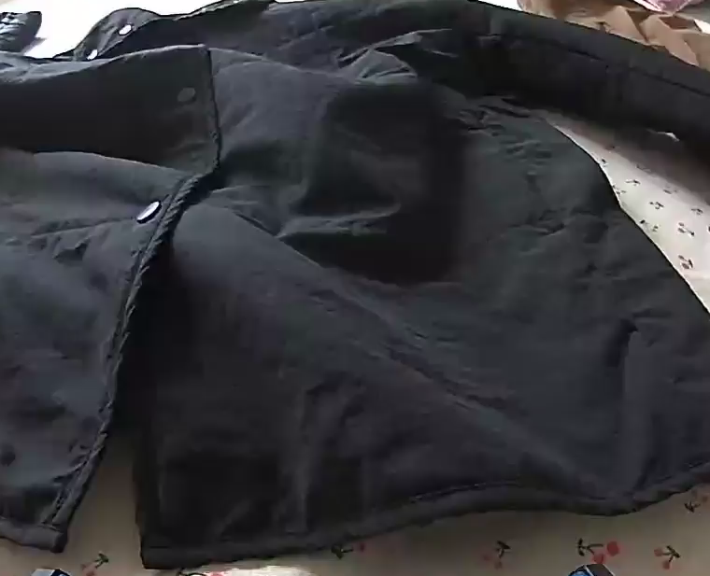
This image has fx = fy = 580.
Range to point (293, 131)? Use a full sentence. The camera sees point (293, 131) at a depth of 32.0 cm.
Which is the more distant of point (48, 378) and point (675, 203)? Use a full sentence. Looking at point (48, 378) and point (675, 203), the one further back is point (675, 203).
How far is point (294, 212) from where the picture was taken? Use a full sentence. From where the picture was taken, point (294, 212) is about 30.1 cm away.
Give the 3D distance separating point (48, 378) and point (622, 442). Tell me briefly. Straight-line distance, point (48, 378) to point (622, 442): 23.1 cm.
